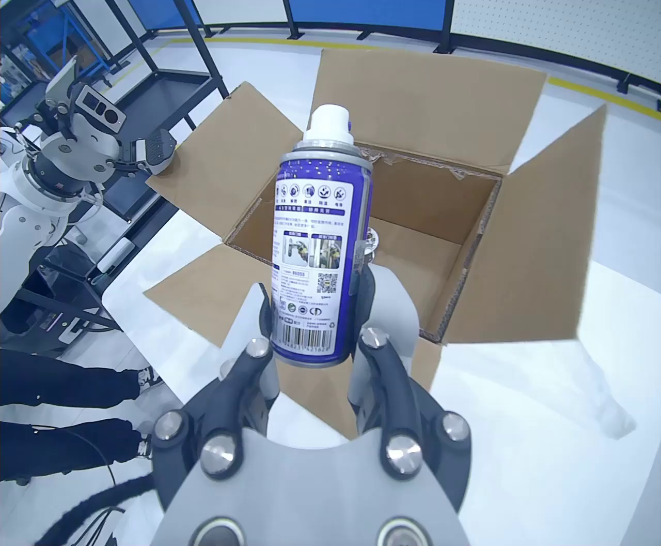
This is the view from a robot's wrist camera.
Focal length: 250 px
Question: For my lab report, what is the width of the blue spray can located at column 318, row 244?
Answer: Probably around 3.9 cm.

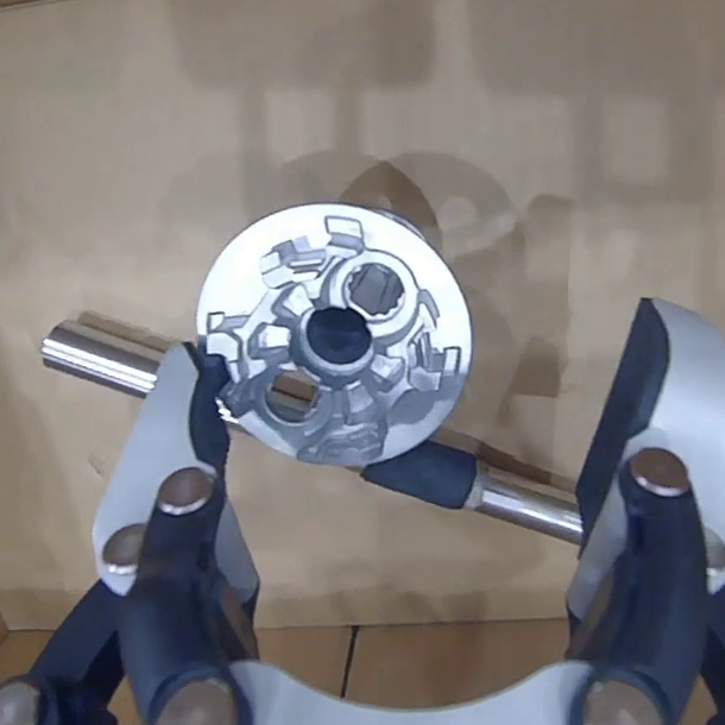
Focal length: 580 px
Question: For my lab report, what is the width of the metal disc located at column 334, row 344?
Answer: Probably around 5.1 cm.

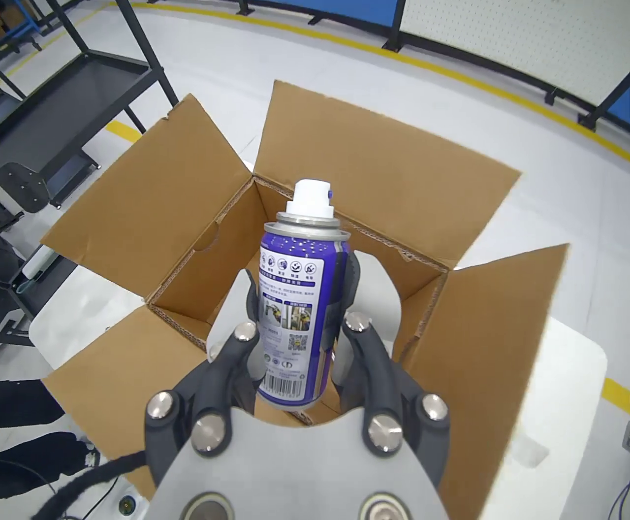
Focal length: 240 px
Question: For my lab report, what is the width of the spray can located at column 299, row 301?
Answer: Probably around 3.6 cm.

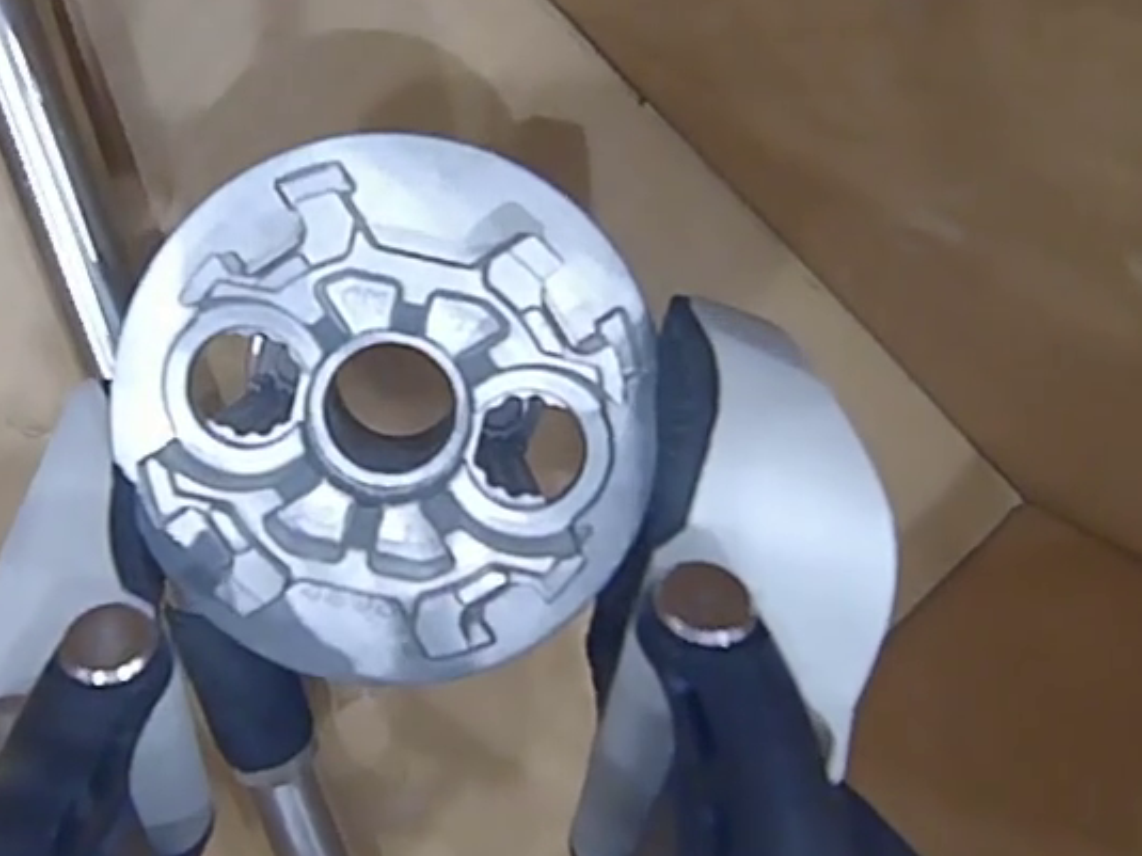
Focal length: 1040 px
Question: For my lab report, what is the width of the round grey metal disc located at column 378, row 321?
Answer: Probably around 5.6 cm.

